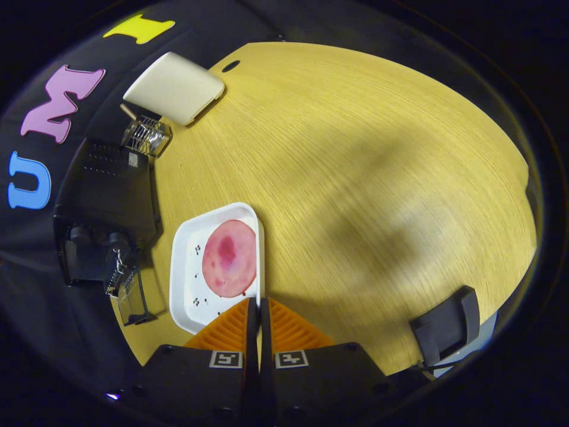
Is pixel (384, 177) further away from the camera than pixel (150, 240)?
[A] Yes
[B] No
B
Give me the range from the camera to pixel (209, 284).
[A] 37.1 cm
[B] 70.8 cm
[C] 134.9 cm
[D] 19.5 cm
D
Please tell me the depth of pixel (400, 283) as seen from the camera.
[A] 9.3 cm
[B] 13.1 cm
B
